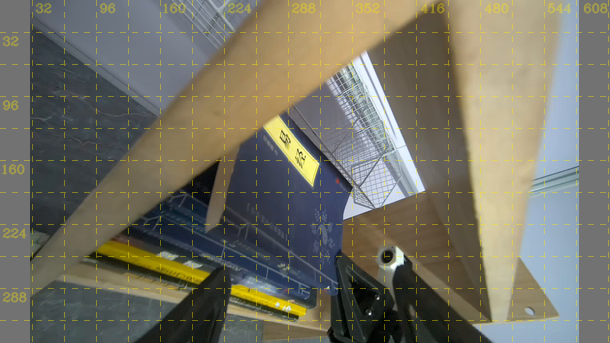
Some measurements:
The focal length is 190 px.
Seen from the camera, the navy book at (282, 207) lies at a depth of 0.18 meters.
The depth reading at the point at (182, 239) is 0.13 meters.
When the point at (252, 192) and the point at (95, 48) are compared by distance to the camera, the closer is the point at (252, 192).
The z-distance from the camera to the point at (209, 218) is 0.12 meters.
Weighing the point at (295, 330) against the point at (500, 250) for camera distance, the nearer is the point at (500, 250).
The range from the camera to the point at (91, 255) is 0.12 meters.
